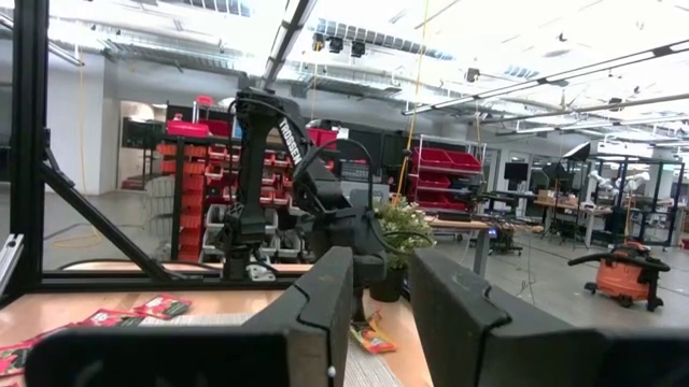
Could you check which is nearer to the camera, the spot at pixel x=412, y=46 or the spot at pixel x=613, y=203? the spot at pixel x=412, y=46
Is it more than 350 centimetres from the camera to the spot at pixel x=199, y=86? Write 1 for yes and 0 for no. 1
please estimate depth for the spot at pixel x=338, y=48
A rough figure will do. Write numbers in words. four hundred thirty-nine centimetres
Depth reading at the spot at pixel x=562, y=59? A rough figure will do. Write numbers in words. four hundred thirty-eight centimetres
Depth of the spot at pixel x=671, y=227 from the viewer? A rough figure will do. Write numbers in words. four hundred sixty-five centimetres
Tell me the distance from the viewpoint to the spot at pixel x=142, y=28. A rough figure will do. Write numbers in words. four hundred eight centimetres
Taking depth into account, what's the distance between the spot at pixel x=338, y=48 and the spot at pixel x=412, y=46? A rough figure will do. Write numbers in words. ninety-three centimetres
